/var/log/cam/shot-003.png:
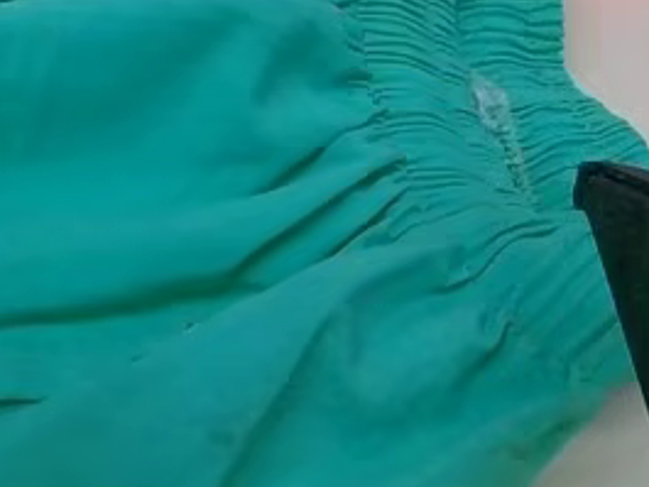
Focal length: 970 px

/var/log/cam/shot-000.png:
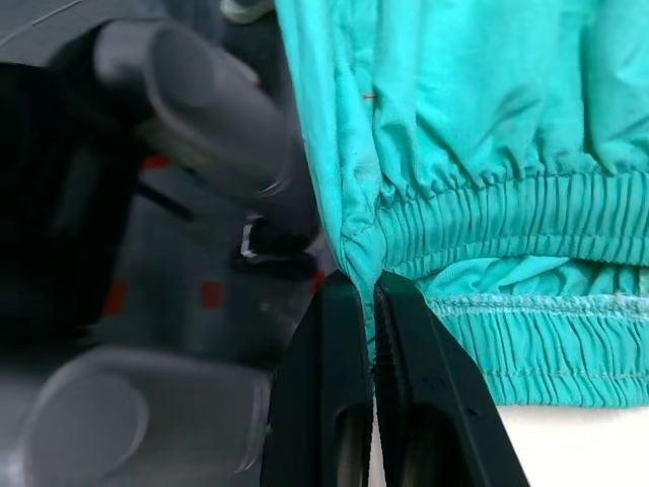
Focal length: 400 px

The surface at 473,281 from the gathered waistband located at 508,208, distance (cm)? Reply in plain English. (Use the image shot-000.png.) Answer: roughly 2.1 centimetres
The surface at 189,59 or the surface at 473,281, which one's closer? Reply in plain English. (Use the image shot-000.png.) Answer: the surface at 473,281
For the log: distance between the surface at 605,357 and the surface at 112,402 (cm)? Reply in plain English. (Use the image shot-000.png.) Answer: That's roughly 23.1 centimetres.
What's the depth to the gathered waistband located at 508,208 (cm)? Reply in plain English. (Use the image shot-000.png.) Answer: I'd estimate 10.5 centimetres.
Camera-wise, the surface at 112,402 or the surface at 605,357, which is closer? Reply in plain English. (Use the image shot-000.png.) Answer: It looks like the surface at 605,357 is nearer.
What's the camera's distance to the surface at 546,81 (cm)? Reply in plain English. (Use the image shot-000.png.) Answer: Maybe 10.4 centimetres.
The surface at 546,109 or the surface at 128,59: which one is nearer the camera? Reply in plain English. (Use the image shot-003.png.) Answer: I'd say the surface at 128,59.
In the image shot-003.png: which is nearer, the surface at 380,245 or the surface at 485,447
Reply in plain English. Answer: The closer one is the surface at 485,447.
